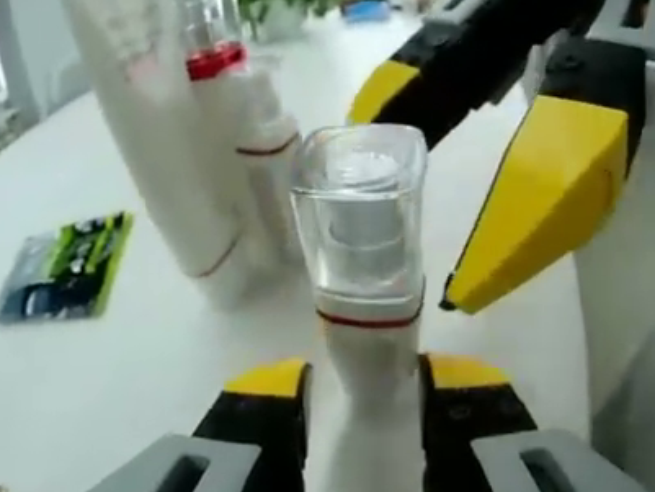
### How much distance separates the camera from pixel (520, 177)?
56 mm

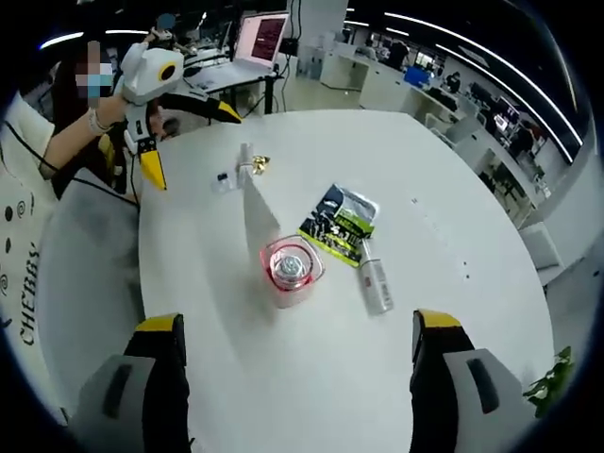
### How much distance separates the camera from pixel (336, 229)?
350 mm

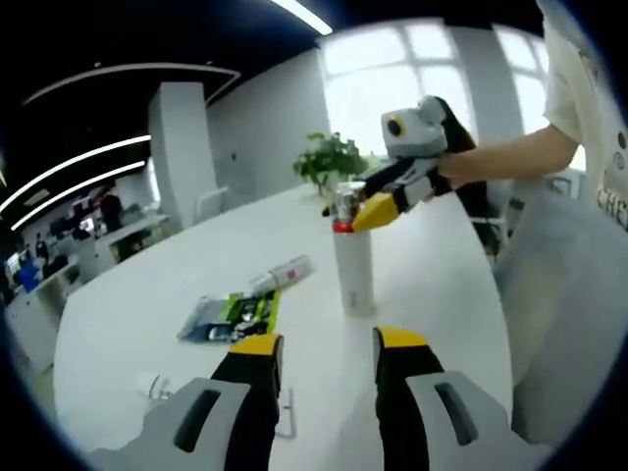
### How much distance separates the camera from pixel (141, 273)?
491 mm

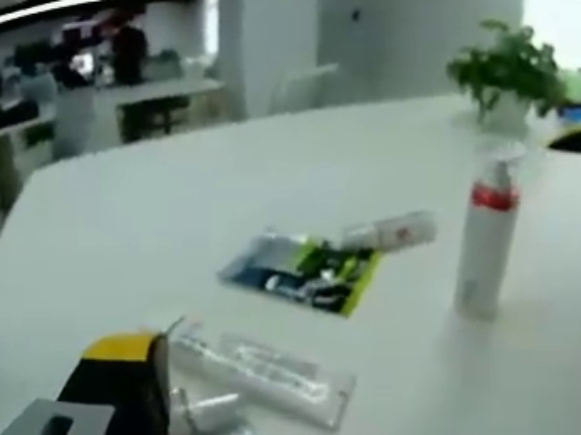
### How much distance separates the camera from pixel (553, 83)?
790 mm

